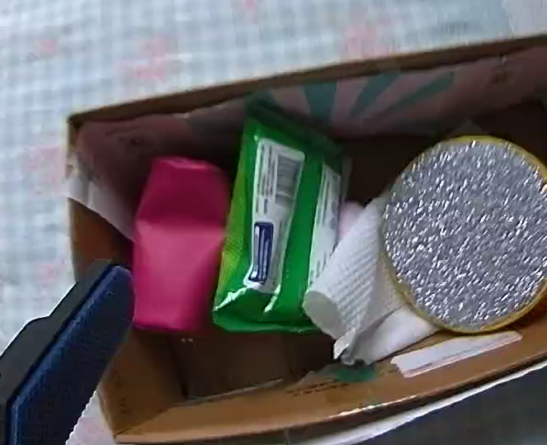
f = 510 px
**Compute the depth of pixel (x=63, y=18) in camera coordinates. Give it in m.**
Close to 0.381 m.

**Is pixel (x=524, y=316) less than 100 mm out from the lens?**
no

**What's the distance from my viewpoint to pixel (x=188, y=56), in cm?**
It's about 36.7 cm away.

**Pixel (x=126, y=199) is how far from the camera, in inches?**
12.1 in, roughly.

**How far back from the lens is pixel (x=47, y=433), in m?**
The depth is 0.085 m.

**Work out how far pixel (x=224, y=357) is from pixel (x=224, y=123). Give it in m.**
Approximately 0.151 m.

